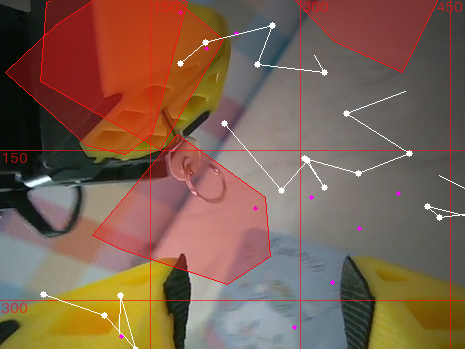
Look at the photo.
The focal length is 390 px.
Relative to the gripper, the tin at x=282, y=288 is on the right.
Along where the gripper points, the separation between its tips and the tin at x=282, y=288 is 6.9 inches.
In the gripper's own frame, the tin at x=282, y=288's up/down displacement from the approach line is 7.9 inches down.
